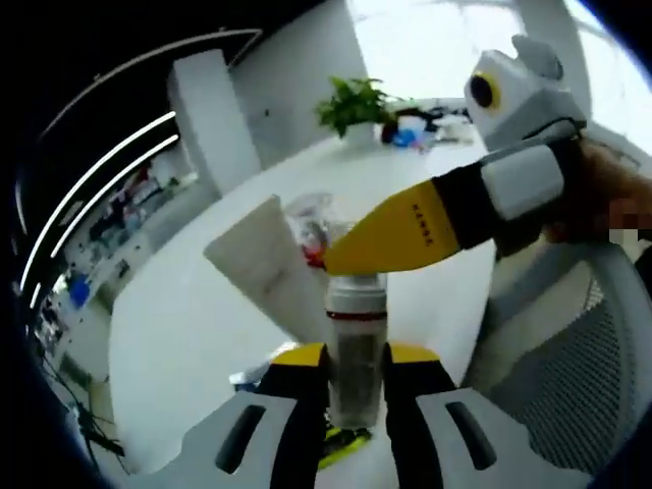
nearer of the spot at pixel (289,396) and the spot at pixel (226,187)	The spot at pixel (289,396).
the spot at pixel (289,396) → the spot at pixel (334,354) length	3 cm.
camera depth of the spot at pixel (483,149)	64 cm.
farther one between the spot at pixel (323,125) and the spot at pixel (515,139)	The spot at pixel (323,125).
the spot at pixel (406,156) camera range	70 cm.
